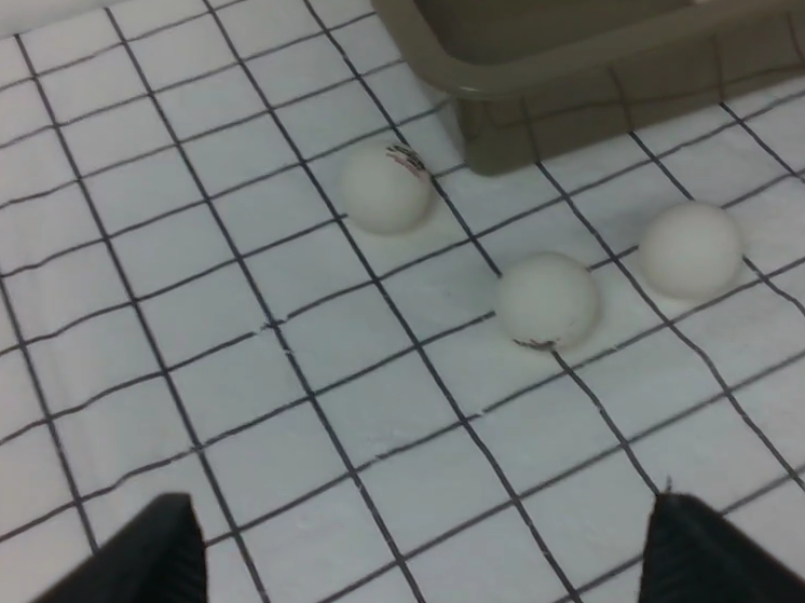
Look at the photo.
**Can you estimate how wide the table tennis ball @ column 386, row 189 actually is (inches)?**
About 1.6 inches.

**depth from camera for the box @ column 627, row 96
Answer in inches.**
About 16.9 inches.

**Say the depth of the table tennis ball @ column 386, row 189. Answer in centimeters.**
About 41.2 centimeters.

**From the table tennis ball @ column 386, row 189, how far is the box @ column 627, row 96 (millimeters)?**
About 115 millimeters.

